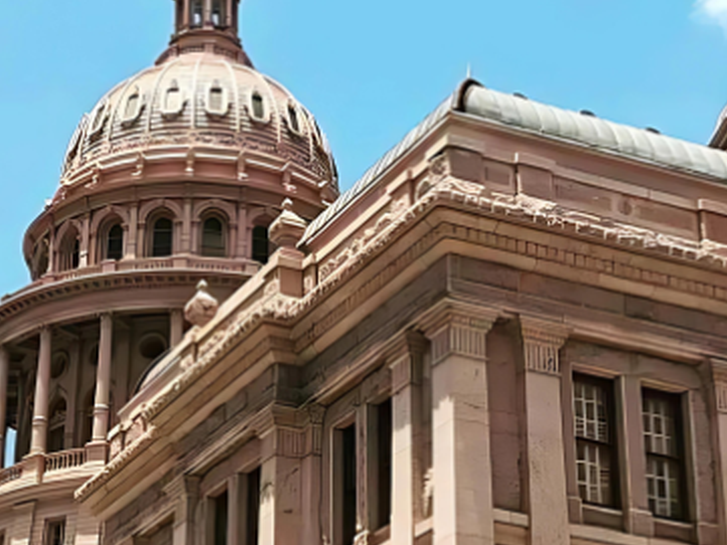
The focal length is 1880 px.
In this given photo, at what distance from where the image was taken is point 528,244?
31.2m

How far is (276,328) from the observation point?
3494 centimetres

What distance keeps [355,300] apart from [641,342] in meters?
5.01

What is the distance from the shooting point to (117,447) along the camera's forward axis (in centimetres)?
4382

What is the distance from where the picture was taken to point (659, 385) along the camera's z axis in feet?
105

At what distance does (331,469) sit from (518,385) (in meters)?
4.55

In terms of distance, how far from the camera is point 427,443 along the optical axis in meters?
30.3

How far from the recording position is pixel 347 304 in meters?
33.4

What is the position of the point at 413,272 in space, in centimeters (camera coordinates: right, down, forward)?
(83, 0, 3155)

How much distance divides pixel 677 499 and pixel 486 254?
516cm

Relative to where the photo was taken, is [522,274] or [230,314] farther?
[230,314]

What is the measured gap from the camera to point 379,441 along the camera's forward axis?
106ft

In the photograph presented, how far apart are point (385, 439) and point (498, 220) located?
4396 mm

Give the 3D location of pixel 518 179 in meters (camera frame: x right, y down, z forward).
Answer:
(2.62, -1.57, 32.36)

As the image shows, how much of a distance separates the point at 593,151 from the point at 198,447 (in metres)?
10.2

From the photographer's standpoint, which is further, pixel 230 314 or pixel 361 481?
pixel 230 314

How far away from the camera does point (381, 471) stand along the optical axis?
32090 mm

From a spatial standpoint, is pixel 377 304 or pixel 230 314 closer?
pixel 377 304

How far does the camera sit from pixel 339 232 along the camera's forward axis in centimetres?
3622

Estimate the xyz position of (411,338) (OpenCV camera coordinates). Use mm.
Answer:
(790, 1094, 31081)

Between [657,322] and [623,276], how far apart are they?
101cm
